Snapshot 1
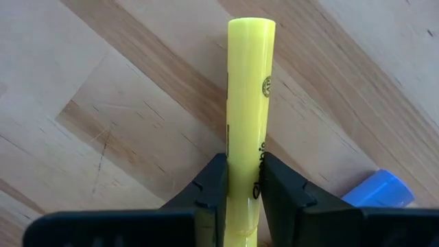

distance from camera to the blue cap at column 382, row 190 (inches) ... 3.8
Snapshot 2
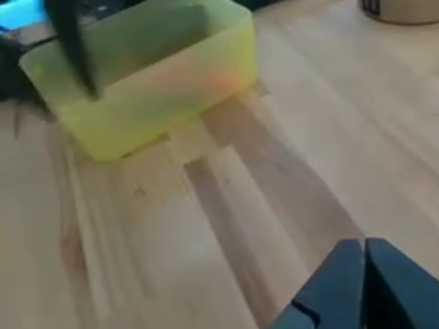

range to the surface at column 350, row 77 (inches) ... 18.1
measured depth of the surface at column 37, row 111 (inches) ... 22.0
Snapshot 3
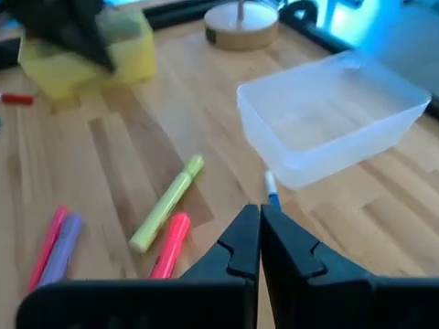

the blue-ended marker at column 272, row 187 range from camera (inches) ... 12.3
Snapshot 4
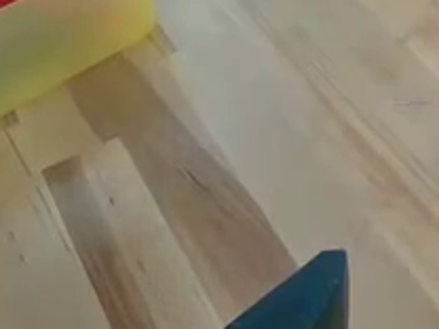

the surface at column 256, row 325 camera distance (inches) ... 3.1
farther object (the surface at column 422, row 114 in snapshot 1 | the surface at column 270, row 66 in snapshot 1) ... surface at column 422, row 114 in snapshot 1
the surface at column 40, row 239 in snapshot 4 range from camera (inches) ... 14.7
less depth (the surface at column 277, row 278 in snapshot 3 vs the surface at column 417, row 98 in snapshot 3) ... surface at column 277, row 278 in snapshot 3
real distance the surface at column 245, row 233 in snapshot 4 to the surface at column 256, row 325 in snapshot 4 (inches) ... 10.9
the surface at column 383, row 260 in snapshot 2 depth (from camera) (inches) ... 3.4
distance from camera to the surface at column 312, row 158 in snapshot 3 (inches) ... 10.8
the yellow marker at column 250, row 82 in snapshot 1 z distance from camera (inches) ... 3.1
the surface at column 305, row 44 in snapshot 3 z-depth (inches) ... 21.0
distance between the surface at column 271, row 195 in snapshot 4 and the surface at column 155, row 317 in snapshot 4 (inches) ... 3.3
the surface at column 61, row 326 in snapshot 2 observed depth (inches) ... 13.5
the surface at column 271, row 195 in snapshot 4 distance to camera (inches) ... 14.4
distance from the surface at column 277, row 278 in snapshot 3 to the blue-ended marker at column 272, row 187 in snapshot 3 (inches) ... 9.4
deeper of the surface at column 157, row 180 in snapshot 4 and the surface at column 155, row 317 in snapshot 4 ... surface at column 157, row 180 in snapshot 4
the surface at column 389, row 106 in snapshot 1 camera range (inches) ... 3.9
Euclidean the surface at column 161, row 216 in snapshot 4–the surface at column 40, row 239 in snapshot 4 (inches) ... 2.3
